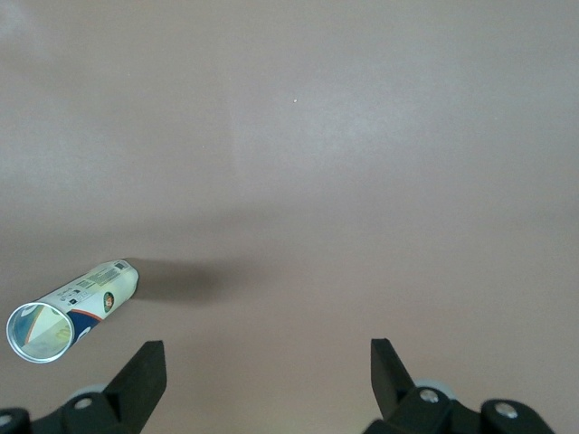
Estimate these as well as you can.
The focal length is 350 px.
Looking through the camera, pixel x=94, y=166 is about 58 centimetres away.
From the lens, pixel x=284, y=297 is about 62 centimetres away.
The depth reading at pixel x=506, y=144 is 59 centimetres.
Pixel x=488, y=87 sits 58 centimetres from the camera.
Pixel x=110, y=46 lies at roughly 56 centimetres from the camera.
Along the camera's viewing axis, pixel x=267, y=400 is 65 centimetres out.
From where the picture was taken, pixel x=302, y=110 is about 58 centimetres away.
